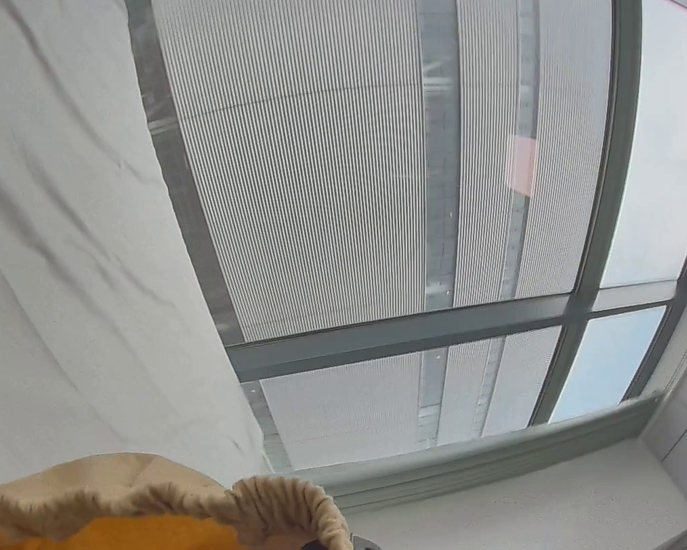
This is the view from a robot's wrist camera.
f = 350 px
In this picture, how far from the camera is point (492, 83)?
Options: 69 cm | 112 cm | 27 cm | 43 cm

112 cm

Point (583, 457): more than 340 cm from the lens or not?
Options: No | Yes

No

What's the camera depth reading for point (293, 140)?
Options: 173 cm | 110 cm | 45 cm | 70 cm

110 cm

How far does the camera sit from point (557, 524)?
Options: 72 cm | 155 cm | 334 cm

155 cm

